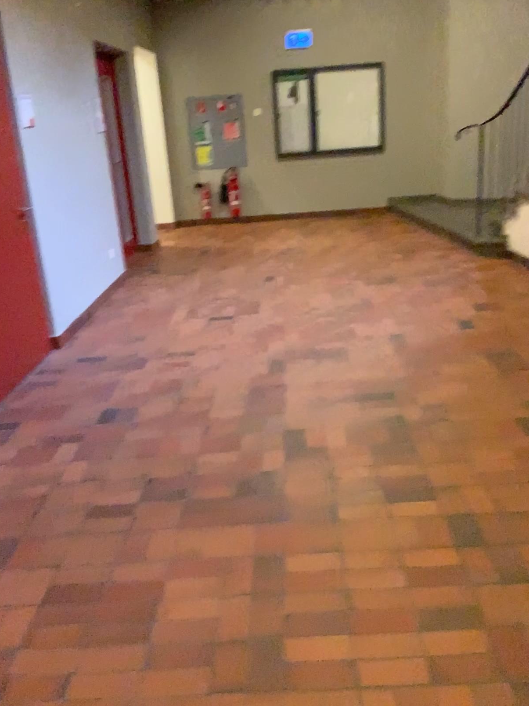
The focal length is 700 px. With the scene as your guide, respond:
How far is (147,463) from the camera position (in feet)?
10.6

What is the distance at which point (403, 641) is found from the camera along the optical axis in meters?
2.04

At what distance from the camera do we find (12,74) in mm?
4727

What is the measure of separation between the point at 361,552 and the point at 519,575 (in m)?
0.53

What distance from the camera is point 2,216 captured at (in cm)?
426

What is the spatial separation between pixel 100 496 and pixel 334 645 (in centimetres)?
131

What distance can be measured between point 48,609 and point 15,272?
2598 millimetres

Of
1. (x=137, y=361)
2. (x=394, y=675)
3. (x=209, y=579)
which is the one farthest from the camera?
(x=137, y=361)

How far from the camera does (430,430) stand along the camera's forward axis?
3.35 m

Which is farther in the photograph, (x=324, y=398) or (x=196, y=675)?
(x=324, y=398)

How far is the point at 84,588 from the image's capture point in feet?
7.81

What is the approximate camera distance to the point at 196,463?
126 inches

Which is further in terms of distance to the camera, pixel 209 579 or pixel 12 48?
pixel 12 48

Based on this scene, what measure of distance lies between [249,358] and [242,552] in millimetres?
2093

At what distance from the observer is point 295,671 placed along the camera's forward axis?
6.46 feet

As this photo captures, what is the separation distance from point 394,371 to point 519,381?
697 mm

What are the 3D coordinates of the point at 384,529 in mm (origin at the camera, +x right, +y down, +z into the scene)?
(446, 657, 2603)

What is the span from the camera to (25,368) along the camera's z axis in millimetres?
4428

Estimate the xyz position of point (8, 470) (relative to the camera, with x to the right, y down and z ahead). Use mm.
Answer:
(-1181, 541, 3251)

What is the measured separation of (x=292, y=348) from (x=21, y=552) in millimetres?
2414

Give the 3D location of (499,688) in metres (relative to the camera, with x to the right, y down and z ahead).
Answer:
(0.63, 0.89, 1.86)

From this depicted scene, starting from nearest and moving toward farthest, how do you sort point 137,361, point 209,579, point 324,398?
point 209,579 → point 324,398 → point 137,361

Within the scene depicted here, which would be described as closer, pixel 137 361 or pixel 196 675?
pixel 196 675
